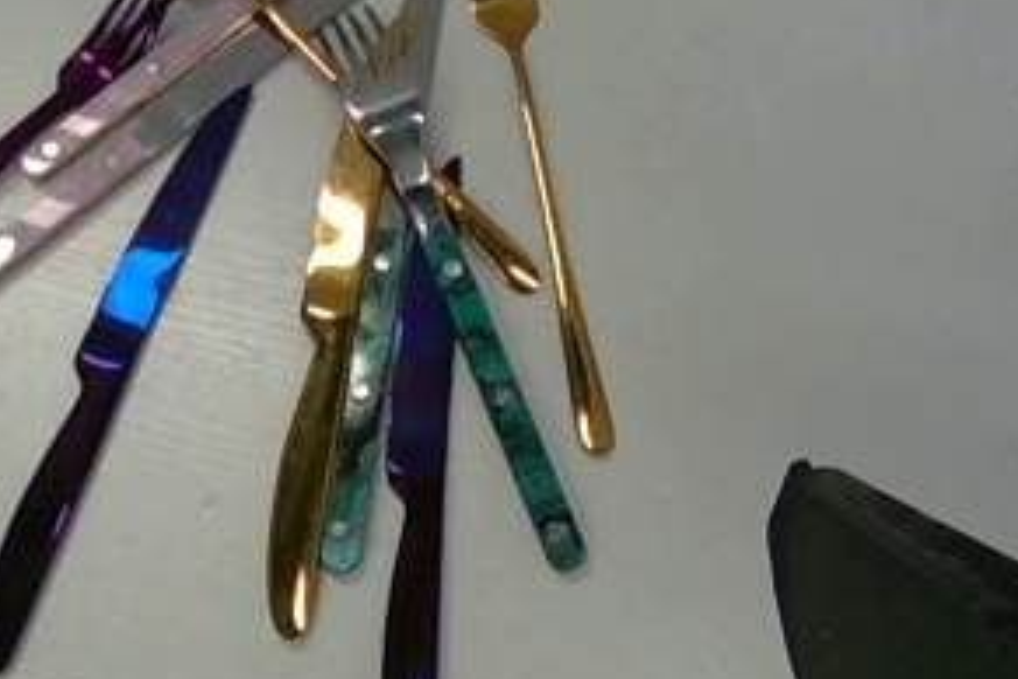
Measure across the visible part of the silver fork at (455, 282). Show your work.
Actual size ≈ 20.8 cm
Edge pixels: (349, 16), (570, 569)
Size in pixels = √((570 − 349)² + (569 − 16)²) = 596 px
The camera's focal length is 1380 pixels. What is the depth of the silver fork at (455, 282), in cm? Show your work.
Depth = focal length × actual size / size in pixels = 1380 × 20.8 / 596 = 48.2 cm
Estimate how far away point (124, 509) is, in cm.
44.0
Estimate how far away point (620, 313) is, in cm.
45.5
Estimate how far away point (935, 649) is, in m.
0.10
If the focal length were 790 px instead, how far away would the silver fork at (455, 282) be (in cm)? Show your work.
Depth = focal length × actual size / size in pixels = 790 × 20.8 / 596 = 27.6 cm
